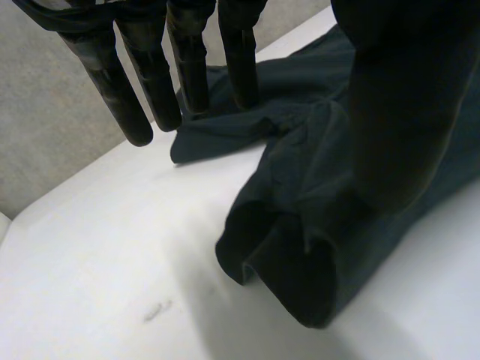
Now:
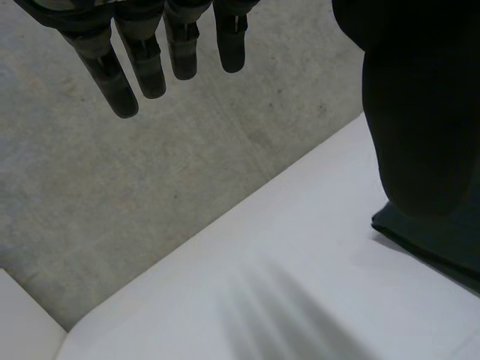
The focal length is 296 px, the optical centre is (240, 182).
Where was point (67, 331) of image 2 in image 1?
[11, 219]
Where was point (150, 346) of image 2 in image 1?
[98, 209]
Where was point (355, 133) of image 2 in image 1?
[286, 44]
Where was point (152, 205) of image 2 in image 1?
[90, 101]
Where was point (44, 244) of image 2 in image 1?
out of view
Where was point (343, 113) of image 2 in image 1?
[278, 25]
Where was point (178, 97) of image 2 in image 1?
out of view
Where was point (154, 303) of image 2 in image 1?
[99, 184]
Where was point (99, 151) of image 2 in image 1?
[26, 37]
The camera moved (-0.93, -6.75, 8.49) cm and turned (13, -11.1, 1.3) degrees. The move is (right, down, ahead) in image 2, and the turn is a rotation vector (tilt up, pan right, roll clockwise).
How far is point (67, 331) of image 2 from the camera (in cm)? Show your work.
In image 1: (11, 219)
Lens distortion: small
With the camera's turn undone = (11, 219) rotated by (-13, 11.1, -1.3) degrees = (84, 286)
Disparity in y = 286 - 331 = -45 px
Pixels from centre = 286 - 182 = 104 px
Depth = (focal length * move down - pixels from centre * move ahead) / disparity = (296 * (-6.75) - 104 * 8.49) / (-45) = (-1998 - 882.96) / (-45) = -2880.96 / (-45) = 64.0 cm
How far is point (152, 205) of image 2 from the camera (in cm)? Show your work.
In image 1: (90, 101)
Lens distortion: small
With the camera's turn undone = (90, 101) rotated by (-13, 11.1, -1.3) degrees = (159, 176)
Disparity in y = 176 - 205 = -29 px
Pixels from centre = 176 - 182 = -6 px
Depth = (focal length * move down - pixels from centre * move ahead) / disparity = (296 * (-6.75) - (-6) * 8.49) / (-29) = (-1998 - (-50.94)) / (-29) = -1947.06 / (-29) = 67.1 cm
